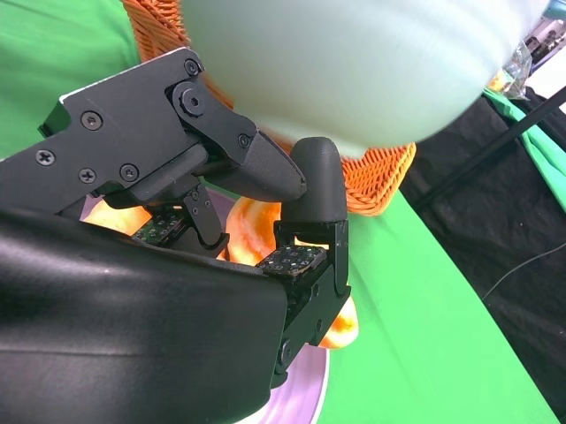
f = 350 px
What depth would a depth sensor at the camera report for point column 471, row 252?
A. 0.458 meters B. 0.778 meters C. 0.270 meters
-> B.
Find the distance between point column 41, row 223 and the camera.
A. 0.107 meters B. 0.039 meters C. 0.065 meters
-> C.
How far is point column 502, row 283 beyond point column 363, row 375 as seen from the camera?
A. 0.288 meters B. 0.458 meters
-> B.
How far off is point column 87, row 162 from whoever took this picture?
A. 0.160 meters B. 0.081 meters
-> B.
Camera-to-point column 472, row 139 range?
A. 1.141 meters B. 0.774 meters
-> B.
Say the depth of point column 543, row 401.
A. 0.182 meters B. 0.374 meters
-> B.
